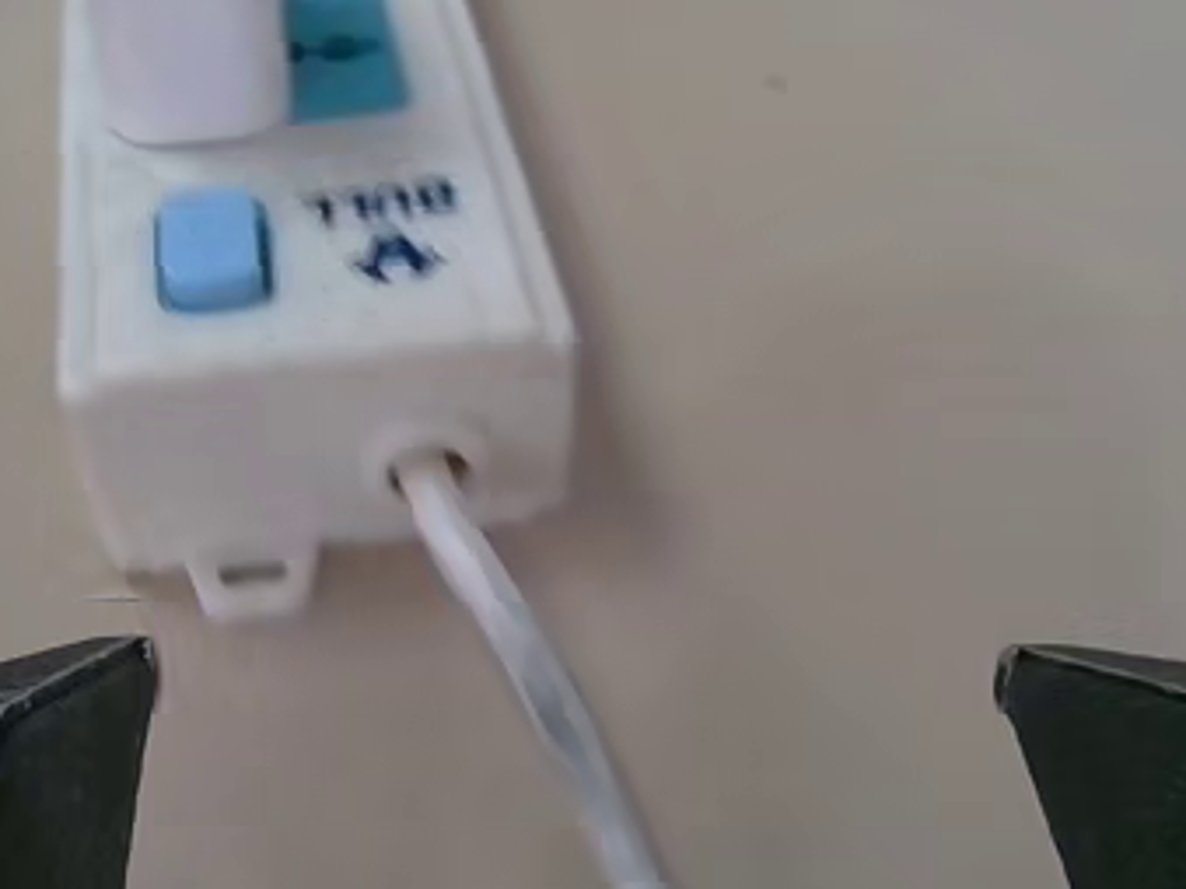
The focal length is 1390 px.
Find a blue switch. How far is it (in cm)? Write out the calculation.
Location: (204, 253)
Edge pixels: (155, 252), (271, 252)
Apparent span = 271 - 155 = 116 px
Real span ≈ 1.4 cm
Distance = focal length * real span / apparent span = 1390 * 1.4 / 116 = 16.8 cm
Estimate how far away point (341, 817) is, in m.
0.16
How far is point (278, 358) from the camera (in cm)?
15.9
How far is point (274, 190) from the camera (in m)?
0.18
